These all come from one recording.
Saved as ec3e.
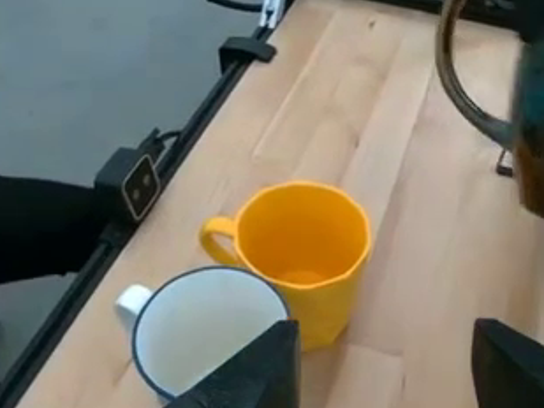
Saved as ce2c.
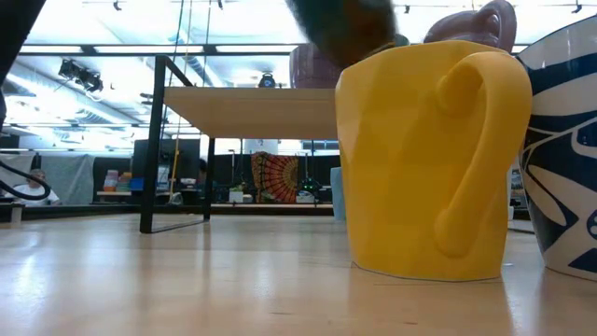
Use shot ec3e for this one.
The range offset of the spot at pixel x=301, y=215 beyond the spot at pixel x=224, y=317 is 86 mm.
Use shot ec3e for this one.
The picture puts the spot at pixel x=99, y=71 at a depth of 2097 mm.
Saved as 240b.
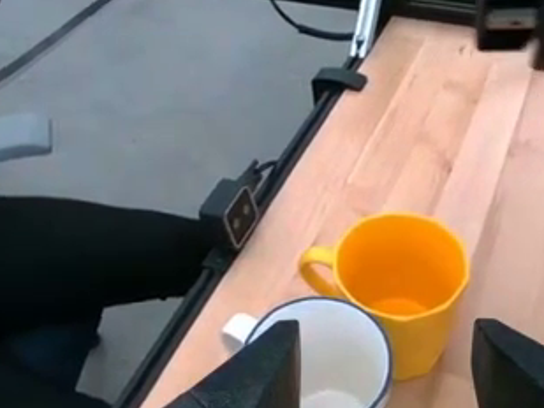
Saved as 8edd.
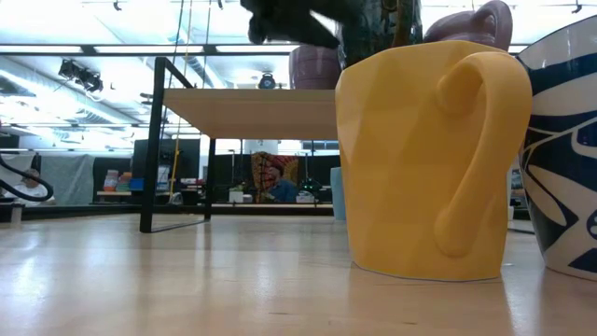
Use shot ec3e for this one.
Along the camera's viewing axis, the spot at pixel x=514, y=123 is 259 mm out.
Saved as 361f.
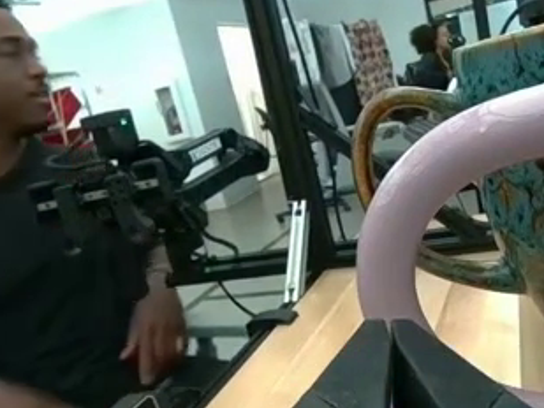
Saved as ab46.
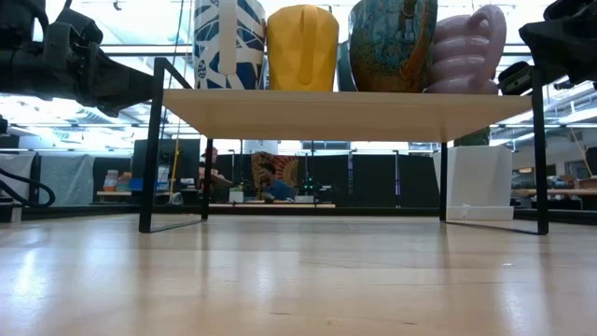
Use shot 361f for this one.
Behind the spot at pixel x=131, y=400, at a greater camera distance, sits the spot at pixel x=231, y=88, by 5146 mm.
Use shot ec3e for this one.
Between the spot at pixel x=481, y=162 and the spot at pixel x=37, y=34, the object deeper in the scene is the spot at pixel x=37, y=34.
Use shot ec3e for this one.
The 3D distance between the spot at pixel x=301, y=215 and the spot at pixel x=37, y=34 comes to 2149 mm.
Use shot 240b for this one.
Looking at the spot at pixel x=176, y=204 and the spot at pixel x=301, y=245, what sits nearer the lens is the spot at pixel x=301, y=245.
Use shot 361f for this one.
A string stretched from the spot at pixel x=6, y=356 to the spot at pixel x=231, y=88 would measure 5043 mm.
